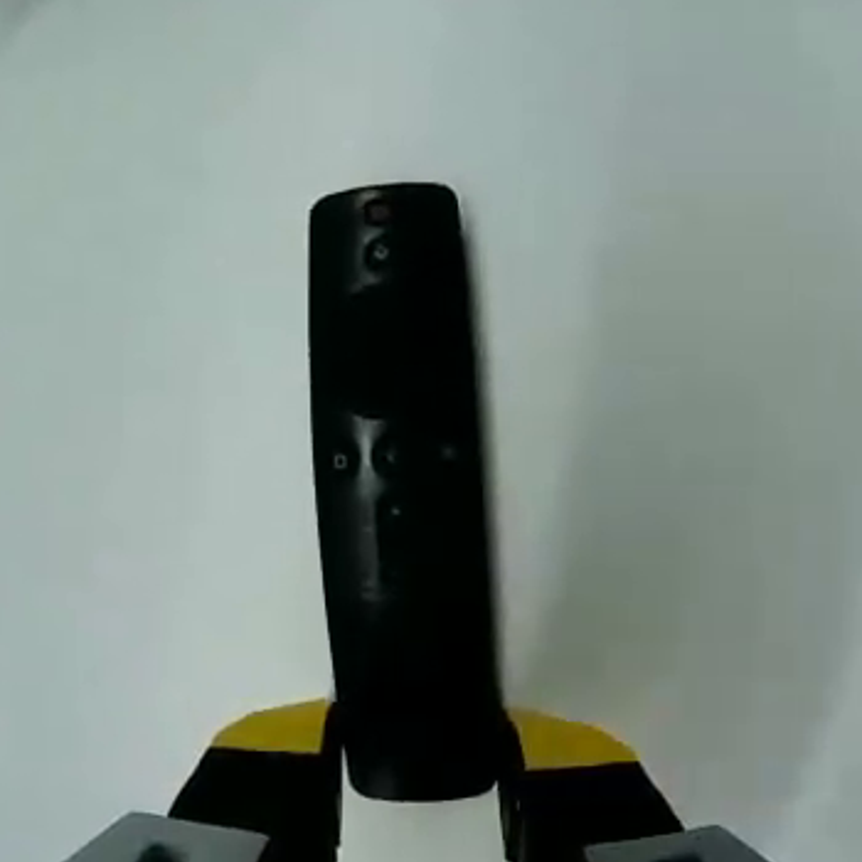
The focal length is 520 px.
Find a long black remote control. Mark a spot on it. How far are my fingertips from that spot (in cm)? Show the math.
Where the fingertips would meet: pixel (421, 648), depth ≈ 12.4 cm
Long black remote control: pixel (395, 392), depth ≈ 10.3 cm
Ahead = object depth - fingertip depth = 10.3 - 12.4 = -2.1 cm
Right of the fingertips ≈ -0.5 cm
Down from the fingertips ≈ -6.1 cm
Straight-line distance = √(ahead² + right² + down²) = √((-2.1)² + (-0.5)² + (-6.1)²) = 6.5 cm
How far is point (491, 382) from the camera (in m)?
0.125
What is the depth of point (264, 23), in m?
0.136
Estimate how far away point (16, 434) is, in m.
0.133
